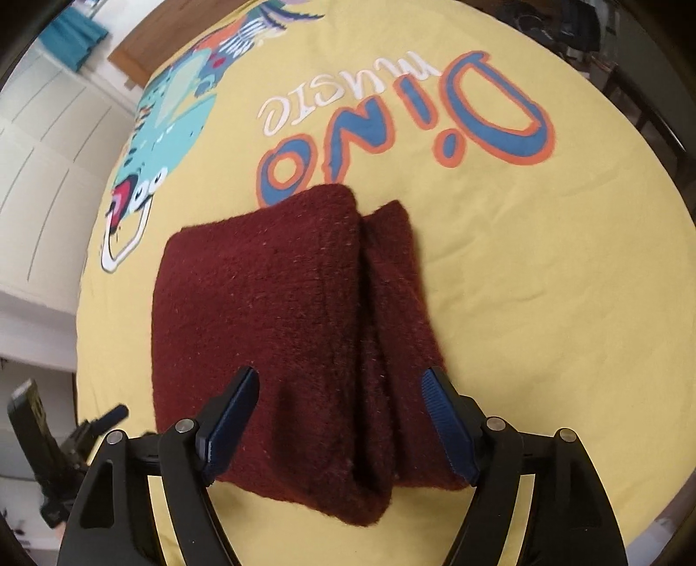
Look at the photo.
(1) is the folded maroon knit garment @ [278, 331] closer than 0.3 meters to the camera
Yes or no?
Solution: Yes.
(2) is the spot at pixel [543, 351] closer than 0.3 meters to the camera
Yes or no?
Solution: Yes.
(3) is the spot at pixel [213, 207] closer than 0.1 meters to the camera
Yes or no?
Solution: No.
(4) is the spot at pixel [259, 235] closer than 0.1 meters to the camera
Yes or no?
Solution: No.
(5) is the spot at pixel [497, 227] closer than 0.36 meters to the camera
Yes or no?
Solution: Yes.
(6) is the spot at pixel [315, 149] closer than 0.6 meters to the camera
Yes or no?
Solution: Yes.
